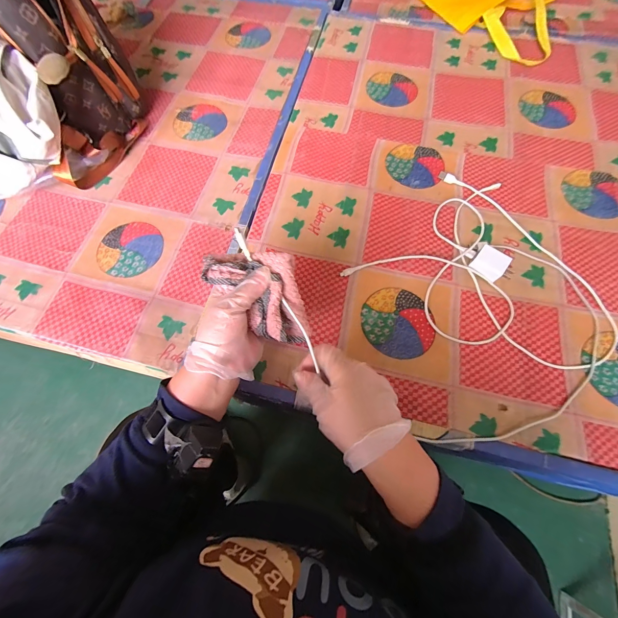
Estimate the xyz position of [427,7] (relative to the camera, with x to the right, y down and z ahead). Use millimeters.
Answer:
(295, -752, 737)

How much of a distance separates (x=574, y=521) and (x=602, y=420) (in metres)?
0.624

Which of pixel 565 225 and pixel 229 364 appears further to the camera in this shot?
pixel 565 225

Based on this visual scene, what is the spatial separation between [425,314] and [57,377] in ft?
3.427

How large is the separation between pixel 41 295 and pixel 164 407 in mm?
339

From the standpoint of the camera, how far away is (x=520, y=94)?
627 mm

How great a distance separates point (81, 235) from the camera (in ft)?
1.630

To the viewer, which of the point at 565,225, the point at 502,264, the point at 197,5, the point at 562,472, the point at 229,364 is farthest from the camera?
the point at 197,5

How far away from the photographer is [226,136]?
58.4 cm

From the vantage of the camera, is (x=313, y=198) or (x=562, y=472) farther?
(x=313, y=198)

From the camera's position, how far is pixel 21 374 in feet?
2.829

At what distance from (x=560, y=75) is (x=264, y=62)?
0.648 metres

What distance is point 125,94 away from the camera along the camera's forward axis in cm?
53.3

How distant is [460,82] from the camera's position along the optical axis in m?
0.644

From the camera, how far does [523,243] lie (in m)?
0.494

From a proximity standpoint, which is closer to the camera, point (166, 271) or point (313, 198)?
point (166, 271)

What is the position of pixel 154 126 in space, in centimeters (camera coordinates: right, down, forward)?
(-32.0, -37.7, 59.1)

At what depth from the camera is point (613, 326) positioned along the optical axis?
441mm

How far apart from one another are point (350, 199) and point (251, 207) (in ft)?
0.582

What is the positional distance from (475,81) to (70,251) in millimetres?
877

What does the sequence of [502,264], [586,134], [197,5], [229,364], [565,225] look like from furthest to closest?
1. [197,5]
2. [586,134]
3. [565,225]
4. [502,264]
5. [229,364]

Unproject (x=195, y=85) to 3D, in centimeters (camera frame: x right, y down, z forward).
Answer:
(-25.5, -50.2, 64.5)

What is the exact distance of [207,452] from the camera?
271 mm
